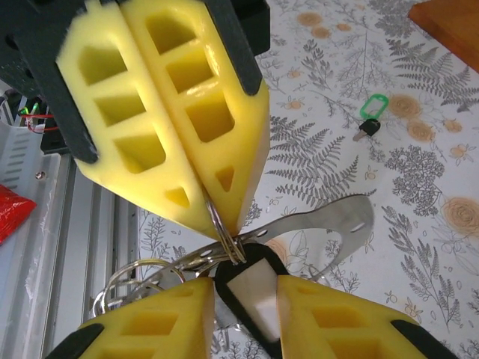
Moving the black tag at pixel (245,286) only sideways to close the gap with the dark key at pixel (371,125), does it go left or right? Right
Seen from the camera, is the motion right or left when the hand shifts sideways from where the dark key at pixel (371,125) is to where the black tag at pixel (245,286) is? Left
